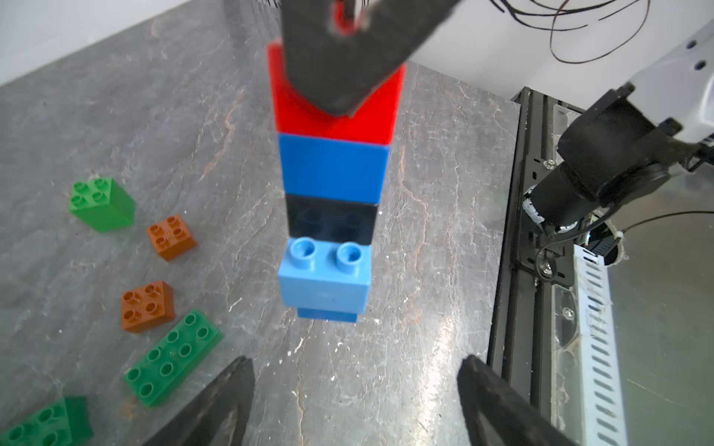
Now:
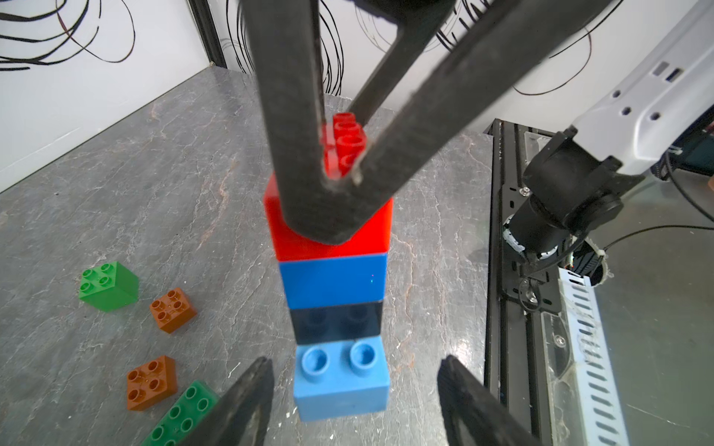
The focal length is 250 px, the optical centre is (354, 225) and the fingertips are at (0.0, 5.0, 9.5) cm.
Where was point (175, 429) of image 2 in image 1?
[172, 353]
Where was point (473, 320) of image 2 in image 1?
[483, 284]
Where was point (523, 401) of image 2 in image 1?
[525, 366]
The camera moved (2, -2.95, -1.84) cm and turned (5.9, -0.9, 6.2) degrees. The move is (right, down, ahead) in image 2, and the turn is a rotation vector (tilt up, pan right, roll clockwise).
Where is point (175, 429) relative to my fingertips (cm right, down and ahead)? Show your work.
Match in image 1: (172, 353)
Lens distortion: small, but non-square pixels can throw off triangulation
Depth ≈ 21.2 cm
Right of the camera ≈ -15.2 cm
Down from the camera ≈ 16.3 cm
Offset = (right, down, depth) − fingertips = (-15.2, 16.3, 21.2) − (0.0, 5.0, 9.5) = (-15.2, 11.3, 11.7) cm
Is that point where the fingertips would close? no
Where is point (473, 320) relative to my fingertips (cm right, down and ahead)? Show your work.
Match in image 1: (483, 284)
Lens distortion: small
Without the rotation = (483, 284) rotated by (-5.9, 0.9, -6.2) degrees = (499, 297)
Disparity in x = 499 − 473 = 26 px
Pixels from centre = 499 − 354 = 145 px
Depth = (focal length × move right − pixels from centre × move ahead) / disparity = (250 × 2 − 145 × (-1.84)) / 26 = (500 − (-266.8)) / 26 = 766.8 / 26 = 29.5 cm
Right of the camera ≈ 14.1 cm
Down from the camera ≈ 10.5 cm
Offset = (right, down, depth) − fingertips = (14.1, 10.5, 29.5) − (0.0, 5.0, 9.5) = (14.1, 5.5, 20.0) cm
Is that point where the fingertips would close? no
